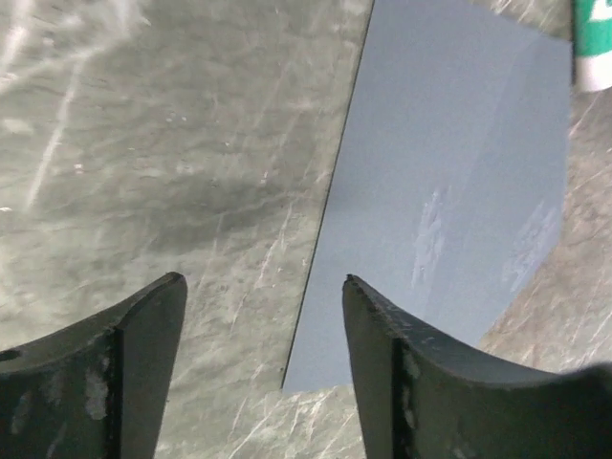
[request] Could you tell me how far apart the point at column 240, row 298 and the point at column 388, row 95 really are? Reply in plain English.
[reply] The direct distance between the point at column 240, row 298 and the point at column 388, row 95 works out to 12.2 centimeters.
[request] camera to the point at column 444, row 126 distance pls
Reply in plain English.
[reply] Measured from the camera, the point at column 444, row 126 is 22.3 centimeters away.
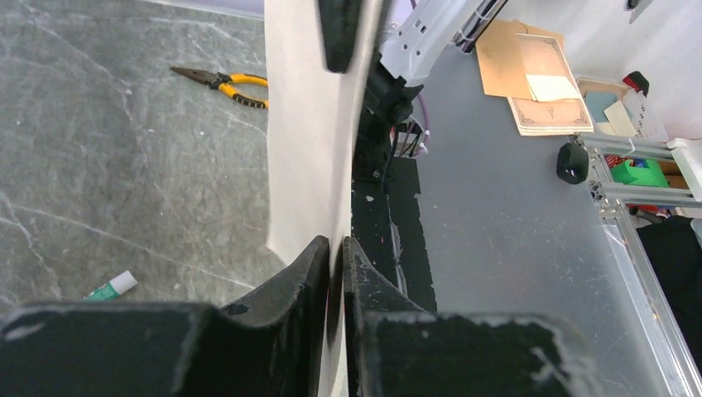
[request] Could you tell me how far apart the point at column 498, row 24 and the point at column 571, row 188 really are? Reply in plain English.
[reply] The direct distance between the point at column 498, row 24 and the point at column 571, row 188 works out to 41.6 centimeters.
[request] camera to the point at column 498, row 24 distance pls
Reply in plain English.
[reply] Measured from the camera, the point at column 498, row 24 is 82.4 centimeters away.
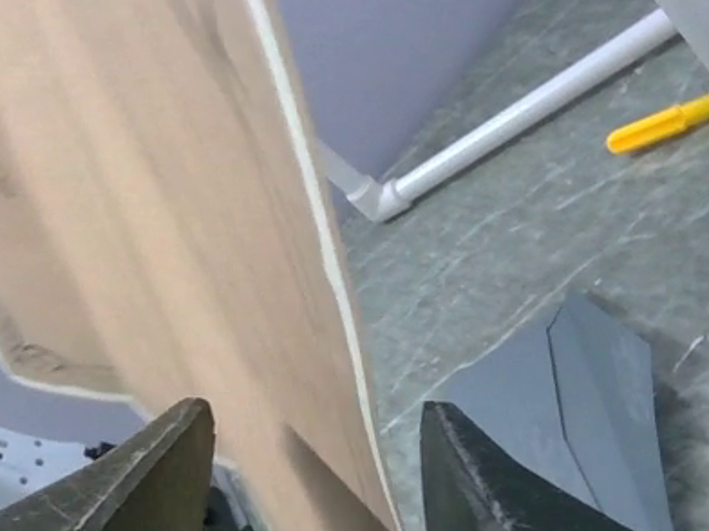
[request] Could you tell me how far apart the point at column 102, row 419 and the point at column 219, row 530 really are? Reply in plain English.
[reply] The direct distance between the point at column 102, row 419 and the point at column 219, row 530 works out to 28.6 centimeters.
[request] camera to the point at column 496, row 235 distance pls
Reply in plain English.
[reply] Measured from the camera, the point at column 496, row 235 is 66.7 centimeters away.
